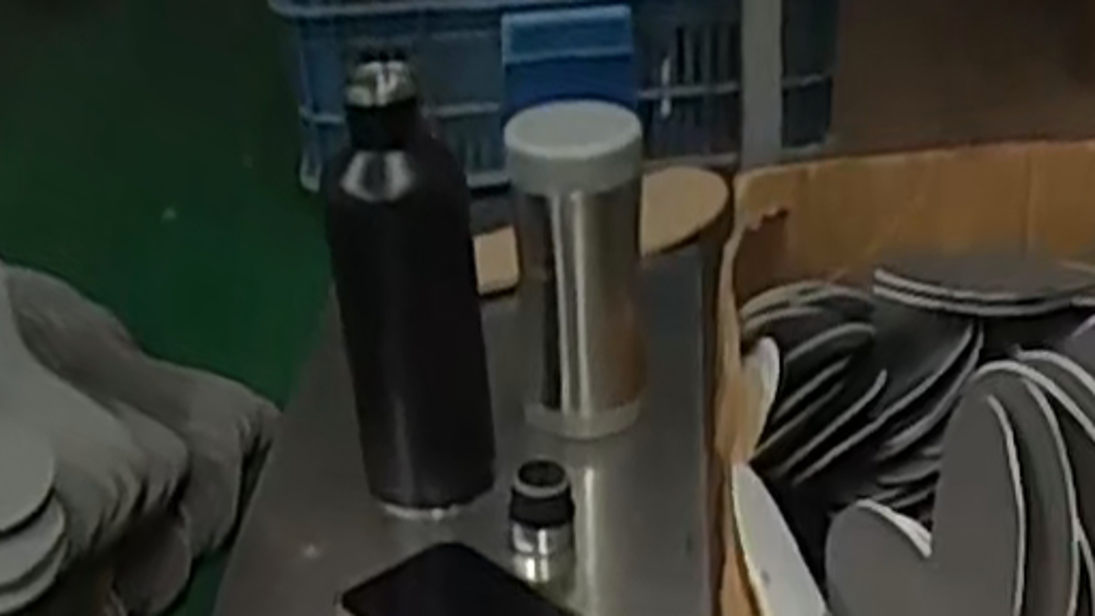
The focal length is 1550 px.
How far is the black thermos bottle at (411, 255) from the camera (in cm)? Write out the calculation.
Edge pixels: (378, 60), (432, 509)
Actual size: about 22.9 cm
Size in the image = sqrt((432 - 378)^2 + (509 - 60)^2) = 452 px
Depth = focal length * actual size / size in the image = 1550 * 22.9 / 452 = 78.5 cm
